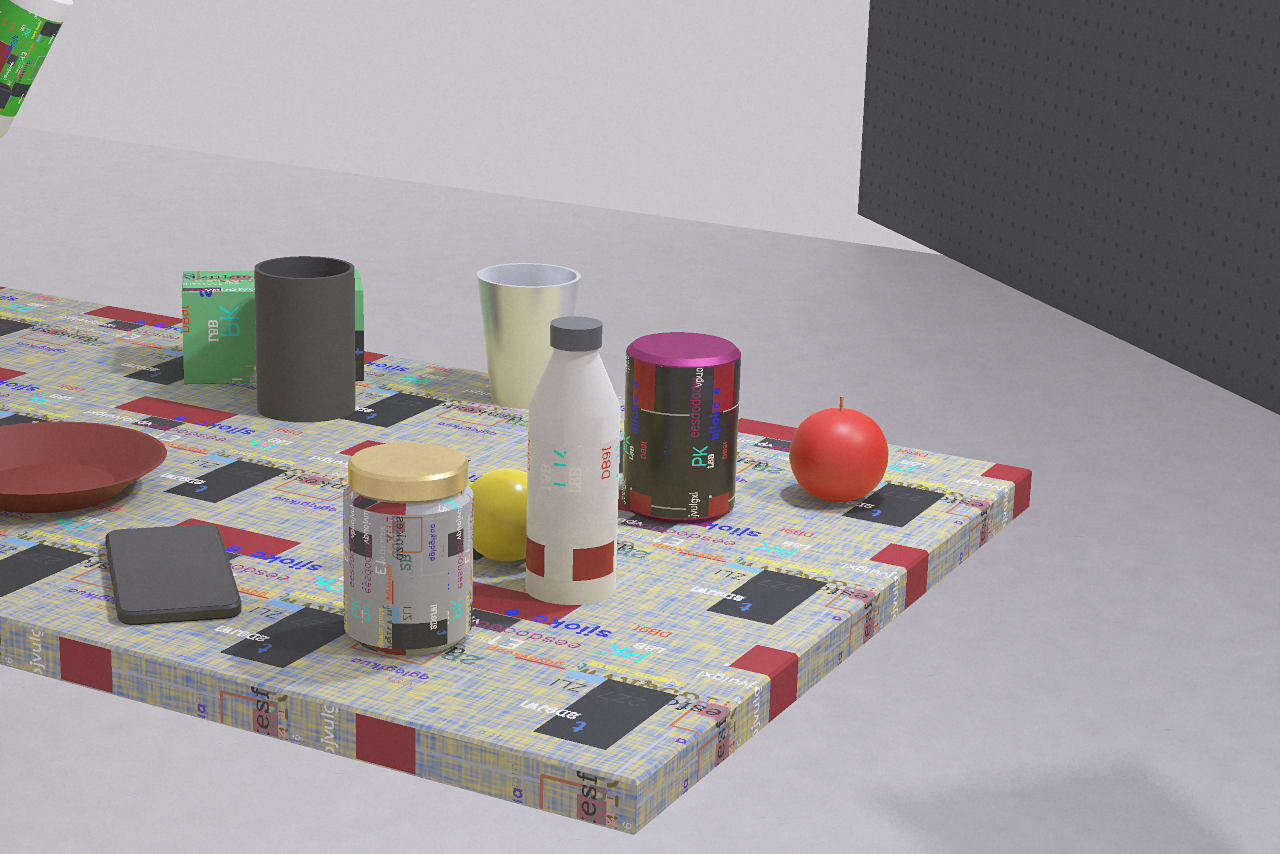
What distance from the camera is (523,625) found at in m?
1.354

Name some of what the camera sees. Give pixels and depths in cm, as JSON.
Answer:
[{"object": "bottle", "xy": [573, 471], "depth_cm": 136.2}, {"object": "ball", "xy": [500, 514], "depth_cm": 142.1}]

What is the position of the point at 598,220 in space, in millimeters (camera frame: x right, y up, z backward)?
(-112, 557, -6402)

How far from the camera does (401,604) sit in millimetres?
1291

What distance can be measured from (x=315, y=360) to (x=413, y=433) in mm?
88

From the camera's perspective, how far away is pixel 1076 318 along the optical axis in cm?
551.9

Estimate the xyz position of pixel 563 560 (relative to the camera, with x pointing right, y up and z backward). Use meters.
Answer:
(-0.044, -0.077, -1.378)

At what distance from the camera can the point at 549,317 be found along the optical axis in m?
1.740

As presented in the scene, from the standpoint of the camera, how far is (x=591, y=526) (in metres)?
1.375

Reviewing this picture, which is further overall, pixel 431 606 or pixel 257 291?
pixel 257 291

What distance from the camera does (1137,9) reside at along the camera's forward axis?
517.9cm

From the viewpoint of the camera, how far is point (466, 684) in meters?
1.271

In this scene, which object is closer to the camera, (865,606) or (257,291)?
(865,606)

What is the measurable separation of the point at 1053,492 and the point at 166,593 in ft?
10.144

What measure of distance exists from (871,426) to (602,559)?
26.0 cm

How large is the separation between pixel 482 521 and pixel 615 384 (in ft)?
11.329

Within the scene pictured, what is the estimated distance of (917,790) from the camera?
3.086 m

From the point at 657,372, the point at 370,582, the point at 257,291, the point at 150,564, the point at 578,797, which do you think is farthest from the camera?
the point at 257,291
